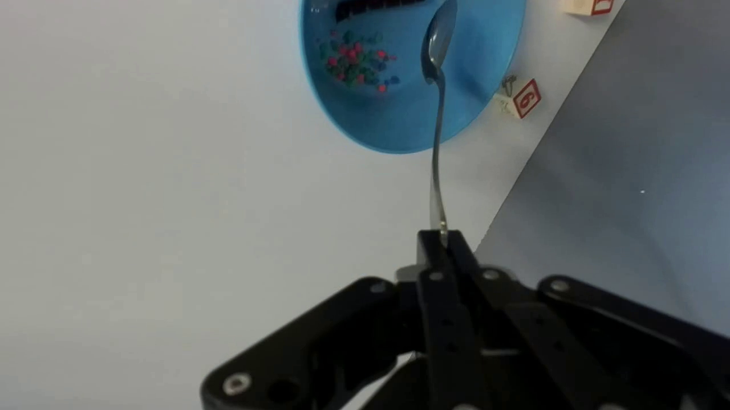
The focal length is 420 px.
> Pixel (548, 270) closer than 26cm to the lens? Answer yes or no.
No
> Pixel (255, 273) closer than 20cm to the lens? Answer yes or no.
No
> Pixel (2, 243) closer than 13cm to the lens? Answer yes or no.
No
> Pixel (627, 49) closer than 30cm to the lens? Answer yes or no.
No
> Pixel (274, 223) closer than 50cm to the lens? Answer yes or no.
Yes
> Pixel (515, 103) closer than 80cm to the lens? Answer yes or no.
Yes
